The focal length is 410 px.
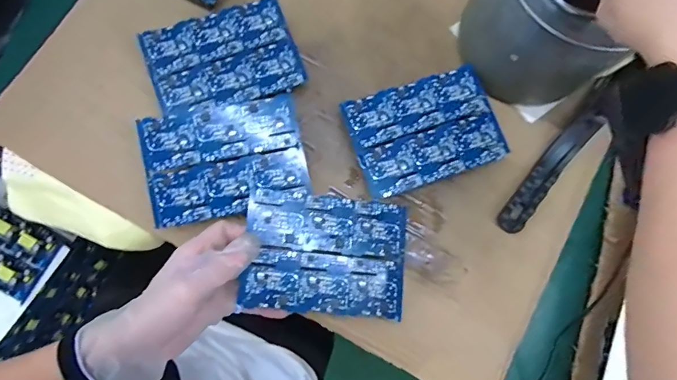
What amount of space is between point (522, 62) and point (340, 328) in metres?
0.277

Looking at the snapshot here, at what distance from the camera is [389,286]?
13.38 inches

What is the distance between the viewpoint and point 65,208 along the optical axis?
0.379 meters

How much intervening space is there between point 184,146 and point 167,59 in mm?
90

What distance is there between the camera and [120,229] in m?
0.373

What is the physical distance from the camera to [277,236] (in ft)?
1.077

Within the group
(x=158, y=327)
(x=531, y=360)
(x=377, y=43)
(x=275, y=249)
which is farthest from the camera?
(x=377, y=43)

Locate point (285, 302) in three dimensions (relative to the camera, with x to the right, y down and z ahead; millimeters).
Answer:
(-42, 90, 321)

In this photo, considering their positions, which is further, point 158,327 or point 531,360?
point 531,360

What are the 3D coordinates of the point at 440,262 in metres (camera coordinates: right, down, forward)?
(0.092, 0.065, 0.369)

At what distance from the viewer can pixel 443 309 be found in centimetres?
36.1

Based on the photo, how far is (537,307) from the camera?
38.0cm

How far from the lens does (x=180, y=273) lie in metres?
0.297

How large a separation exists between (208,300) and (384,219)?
0.520 ft

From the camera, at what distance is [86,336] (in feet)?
0.954

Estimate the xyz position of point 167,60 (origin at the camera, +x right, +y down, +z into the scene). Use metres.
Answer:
(-0.158, -0.120, 0.372)

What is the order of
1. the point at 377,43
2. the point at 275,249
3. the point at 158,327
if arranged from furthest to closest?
the point at 377,43 → the point at 275,249 → the point at 158,327

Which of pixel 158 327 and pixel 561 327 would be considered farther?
pixel 561 327

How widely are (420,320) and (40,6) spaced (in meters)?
0.475

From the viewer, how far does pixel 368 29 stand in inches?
16.47

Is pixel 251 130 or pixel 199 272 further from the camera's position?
pixel 251 130

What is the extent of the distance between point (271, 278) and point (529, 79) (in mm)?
285

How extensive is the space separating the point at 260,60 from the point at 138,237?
0.202m
